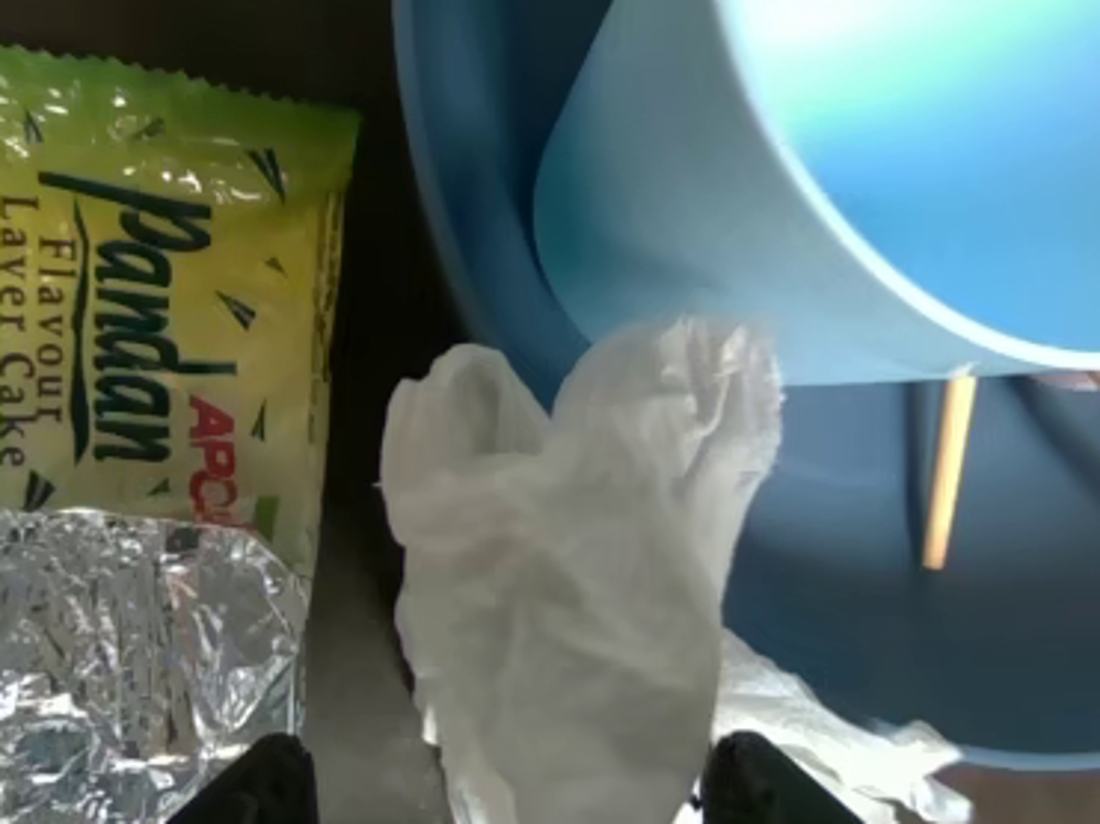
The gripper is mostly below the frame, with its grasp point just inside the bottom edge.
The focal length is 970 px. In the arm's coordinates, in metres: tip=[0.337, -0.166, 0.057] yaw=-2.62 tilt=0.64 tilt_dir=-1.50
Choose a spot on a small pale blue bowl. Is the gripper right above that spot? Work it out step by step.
Small pale blue bowl: pixel (941, 143)
Going straight down, the gripper lands at: (486, 778)
Gap right in the image ≈ 0.075 m
Gap up in the image ≈ 0.084 m
Image right, in the arm's axes = (cos(yaw), sin(yaw)) = (cos(-2.62), sin(-2.62)) = (-0.867, -0.498)
Image up, in the arm's axes = (-sin(yaw), cos(yaw)) = (0.498, -0.867)
Move = gap right × image right + gap up × image up = 0.075 × (-0.867, -0.498) + 0.084 × (0.498, -0.867) = (-0.023, -0.110) m
Target = tip + move = (0.337, -0.166) + (-0.023, -0.110) = (0.314, -0.276) m
Distance to move = √((-0.023)² + (-0.110)²) = 0.112 m
Lined up (within 0.02 m)? 0.112 ≥ 0.02, so no
